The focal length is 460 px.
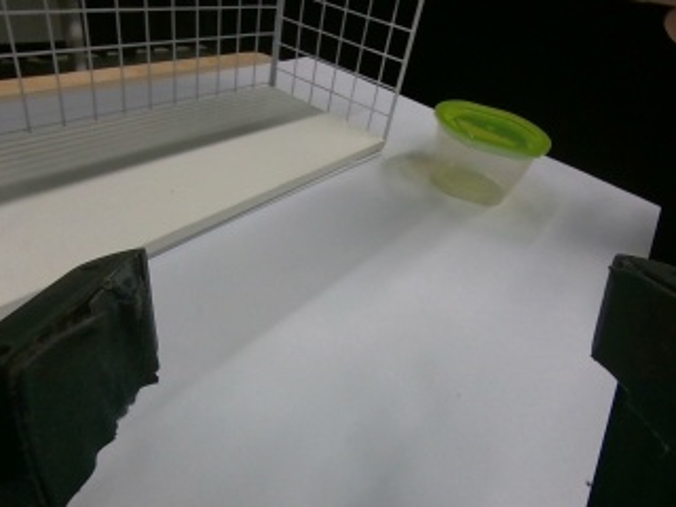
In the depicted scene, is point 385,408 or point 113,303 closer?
point 113,303

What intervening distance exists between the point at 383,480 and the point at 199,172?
0.241 meters

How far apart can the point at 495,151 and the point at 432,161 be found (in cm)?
10.7

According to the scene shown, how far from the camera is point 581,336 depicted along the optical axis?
29.8 cm

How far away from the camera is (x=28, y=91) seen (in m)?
0.404

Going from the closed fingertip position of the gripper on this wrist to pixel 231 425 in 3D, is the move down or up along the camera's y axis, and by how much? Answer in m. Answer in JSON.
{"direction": "down", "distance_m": 0.068}

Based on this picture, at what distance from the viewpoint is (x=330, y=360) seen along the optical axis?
0.240 m

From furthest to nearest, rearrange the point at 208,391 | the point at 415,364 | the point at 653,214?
the point at 653,214 > the point at 415,364 > the point at 208,391

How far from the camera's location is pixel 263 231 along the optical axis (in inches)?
12.53

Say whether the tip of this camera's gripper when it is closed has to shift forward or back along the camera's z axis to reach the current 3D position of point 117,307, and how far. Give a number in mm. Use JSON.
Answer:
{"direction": "back", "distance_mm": 35}

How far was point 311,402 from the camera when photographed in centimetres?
21.8

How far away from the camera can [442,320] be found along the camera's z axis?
0.926 feet

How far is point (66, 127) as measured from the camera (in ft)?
1.135

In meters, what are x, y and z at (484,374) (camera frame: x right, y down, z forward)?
(0.081, 0.067, 0.254)

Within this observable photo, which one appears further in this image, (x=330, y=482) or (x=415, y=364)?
(x=415, y=364)

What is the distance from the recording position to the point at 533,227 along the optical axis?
0.401 m

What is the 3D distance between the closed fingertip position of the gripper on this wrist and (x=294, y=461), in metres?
0.116

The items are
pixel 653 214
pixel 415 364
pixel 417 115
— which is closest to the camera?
pixel 415 364

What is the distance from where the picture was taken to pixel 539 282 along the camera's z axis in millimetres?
337

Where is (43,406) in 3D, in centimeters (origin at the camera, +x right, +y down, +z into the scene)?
(-3.9, 2.0, 6.0)

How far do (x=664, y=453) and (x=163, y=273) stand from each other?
0.246m

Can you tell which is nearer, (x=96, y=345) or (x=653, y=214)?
(x=96, y=345)

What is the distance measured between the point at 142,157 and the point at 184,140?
0.044m

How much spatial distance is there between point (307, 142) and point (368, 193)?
0.248ft

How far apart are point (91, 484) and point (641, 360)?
184mm

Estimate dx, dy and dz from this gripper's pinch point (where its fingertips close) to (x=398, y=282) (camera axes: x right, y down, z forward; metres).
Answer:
(0.032, 0.011, 0.190)

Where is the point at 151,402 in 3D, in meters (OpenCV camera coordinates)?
(-0.083, 0.066, 0.201)
